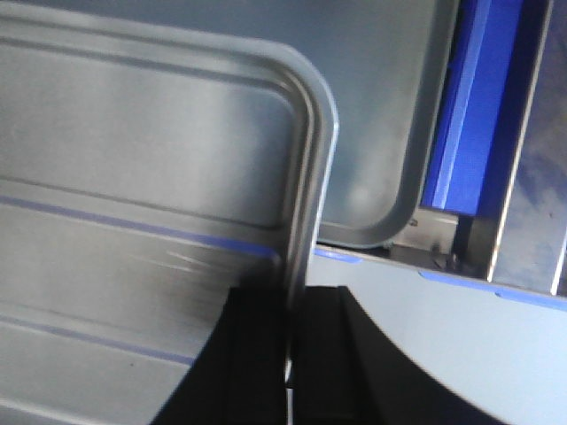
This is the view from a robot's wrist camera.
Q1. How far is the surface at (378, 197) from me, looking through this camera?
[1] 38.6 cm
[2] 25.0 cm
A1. [2]

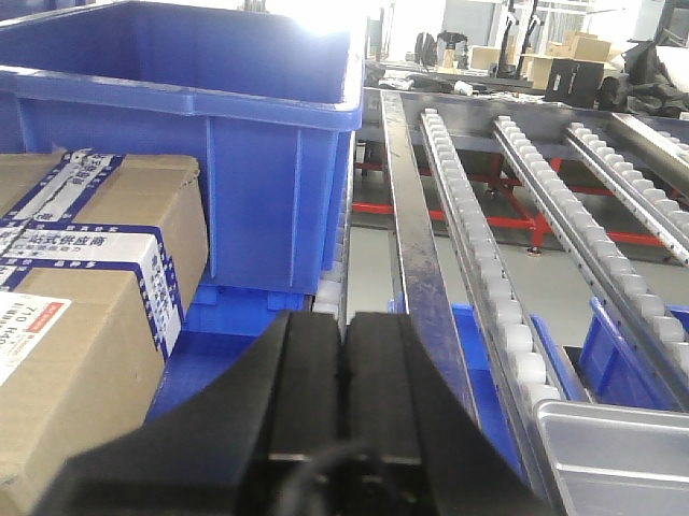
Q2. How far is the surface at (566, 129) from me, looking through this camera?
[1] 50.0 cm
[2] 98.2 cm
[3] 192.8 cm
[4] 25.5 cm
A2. [2]

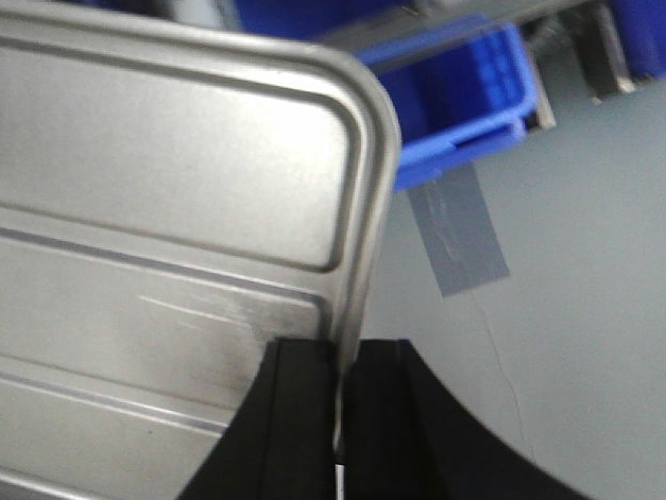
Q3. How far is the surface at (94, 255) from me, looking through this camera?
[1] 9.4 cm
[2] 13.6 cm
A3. [2]

